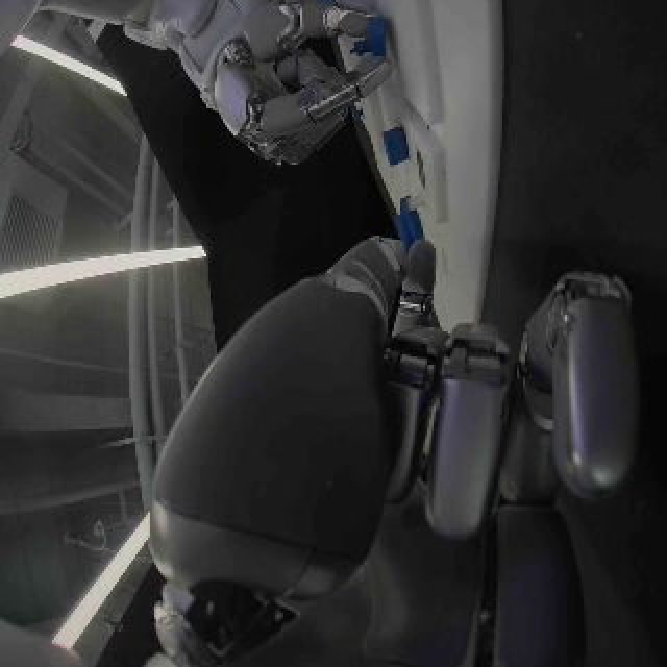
What's the distance to the spot at (153, 394) from the camera position? Answer in a sentence.
From the viewpoint of this photo, the spot at (153, 394) is 2.20 metres away.
What is the depth value of the spot at (101, 134)? Answer in a sentence.
From where the picture was taken, the spot at (101, 134) is about 2.05 metres away.
Between the spot at (101, 134) and the spot at (159, 424), what's the distance? Answer in a sentence.
Measured point to point, the spot at (101, 134) and the spot at (159, 424) are 2.44 metres apart.
